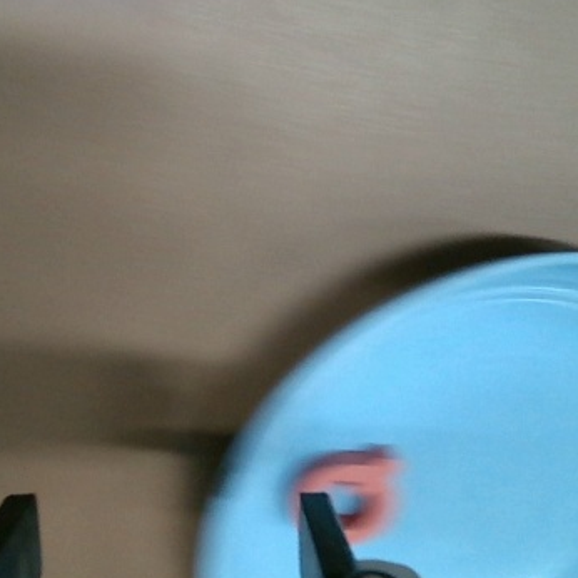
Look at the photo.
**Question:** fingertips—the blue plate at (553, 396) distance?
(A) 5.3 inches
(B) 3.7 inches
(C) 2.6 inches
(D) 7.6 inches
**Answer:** (A) 5.3 inches

